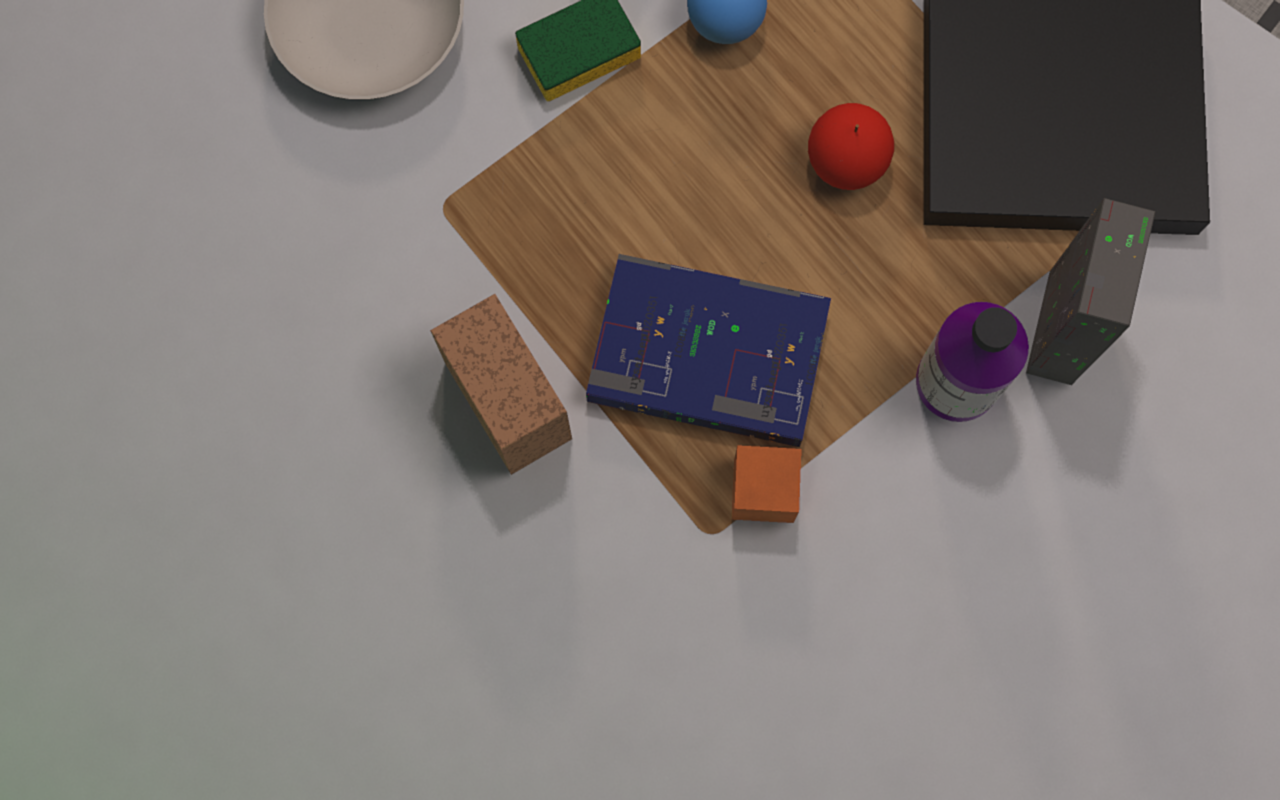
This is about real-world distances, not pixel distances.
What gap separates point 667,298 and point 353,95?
310mm

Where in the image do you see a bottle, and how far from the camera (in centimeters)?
[971,361], 122.9 centimeters

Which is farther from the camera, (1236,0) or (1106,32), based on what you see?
(1236,0)

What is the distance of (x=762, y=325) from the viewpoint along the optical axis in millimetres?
1340

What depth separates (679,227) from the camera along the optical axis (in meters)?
1.39

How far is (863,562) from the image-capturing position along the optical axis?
132.0 centimetres

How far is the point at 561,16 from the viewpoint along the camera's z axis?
1401mm

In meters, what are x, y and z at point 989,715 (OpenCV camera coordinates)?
(0.268, 0.242, 1.291)

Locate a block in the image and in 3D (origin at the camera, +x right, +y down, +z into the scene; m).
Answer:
(766,484), at (0.097, 0.065, 1.285)

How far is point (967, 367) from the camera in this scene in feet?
4.05

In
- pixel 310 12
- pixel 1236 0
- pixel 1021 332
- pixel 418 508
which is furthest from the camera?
pixel 1236 0

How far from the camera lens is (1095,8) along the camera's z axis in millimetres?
1397

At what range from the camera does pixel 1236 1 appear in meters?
2.25

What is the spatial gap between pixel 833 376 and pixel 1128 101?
0.33 metres

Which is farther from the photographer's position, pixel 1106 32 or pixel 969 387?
pixel 1106 32

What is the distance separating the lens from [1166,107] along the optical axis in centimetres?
137.6

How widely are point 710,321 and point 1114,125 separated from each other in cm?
37.0

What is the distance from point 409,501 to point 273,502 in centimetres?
10.8

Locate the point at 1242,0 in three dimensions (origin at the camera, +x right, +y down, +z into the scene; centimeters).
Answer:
(80.8, -53.6, 225.4)
